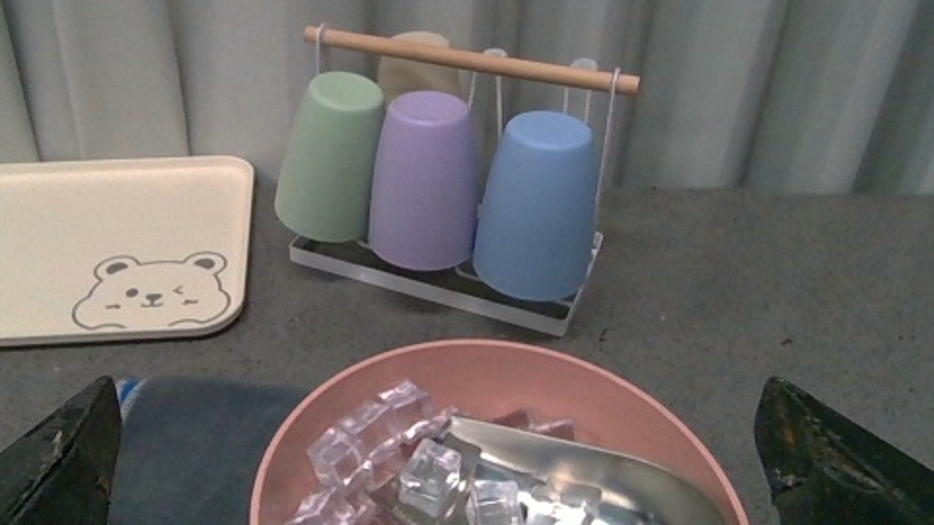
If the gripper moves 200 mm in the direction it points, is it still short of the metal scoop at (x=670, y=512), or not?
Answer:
no
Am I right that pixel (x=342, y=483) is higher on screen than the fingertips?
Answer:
No.
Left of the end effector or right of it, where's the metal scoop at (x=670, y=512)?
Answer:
The answer is right.
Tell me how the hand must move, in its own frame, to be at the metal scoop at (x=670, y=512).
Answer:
Go 116 mm to the right, 185 mm down and 134 mm forward.
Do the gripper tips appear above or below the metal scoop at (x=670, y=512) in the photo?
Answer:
The gripper tips appear above the metal scoop at (x=670, y=512) in the photo.
